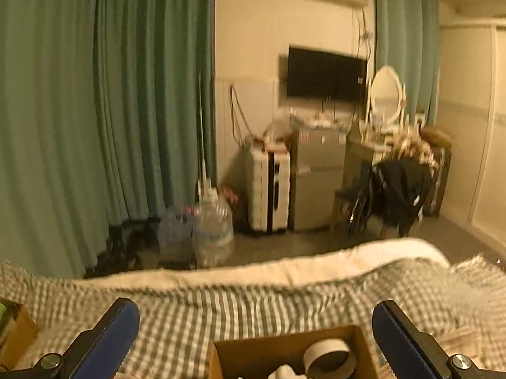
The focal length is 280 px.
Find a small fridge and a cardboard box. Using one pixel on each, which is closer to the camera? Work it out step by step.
Small fridge: at (318, 149), depth ≈ 197.0 cm
Cardboard box: at (251, 359), depth ≈ 39.9 cm
Depths: 39.9 < 197.0
Closer to the camera: cardboard box
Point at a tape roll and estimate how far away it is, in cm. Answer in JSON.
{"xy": [339, 368], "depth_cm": 40.5}
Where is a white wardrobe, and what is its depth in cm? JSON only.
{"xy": [492, 149], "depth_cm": 177.4}
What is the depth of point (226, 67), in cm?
196.5
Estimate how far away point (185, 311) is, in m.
0.518
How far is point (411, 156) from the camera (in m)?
1.397
